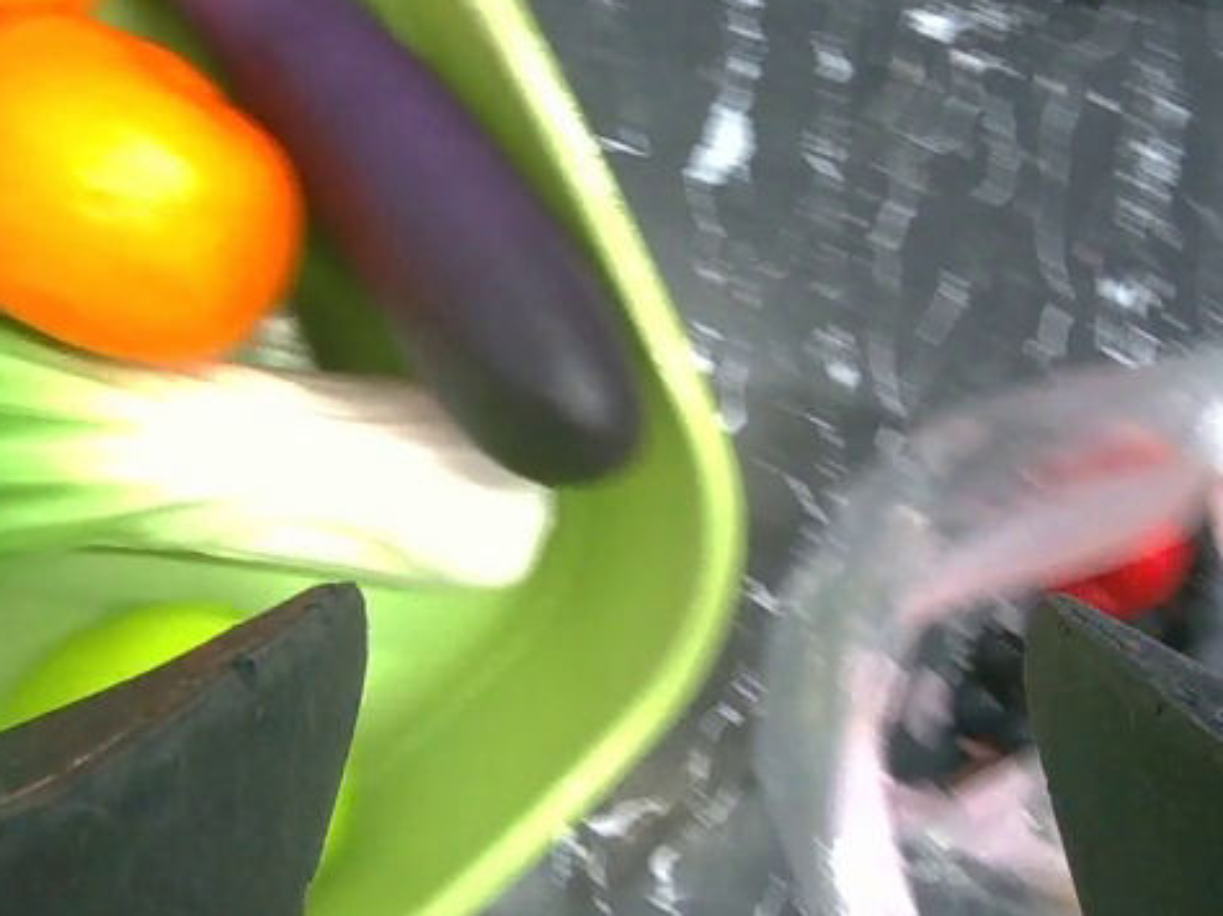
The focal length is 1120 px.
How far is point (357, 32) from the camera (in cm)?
24.7
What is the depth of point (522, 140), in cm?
25.7
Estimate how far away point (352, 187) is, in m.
0.242
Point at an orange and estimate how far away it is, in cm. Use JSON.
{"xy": [101, 192], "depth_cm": 20.5}
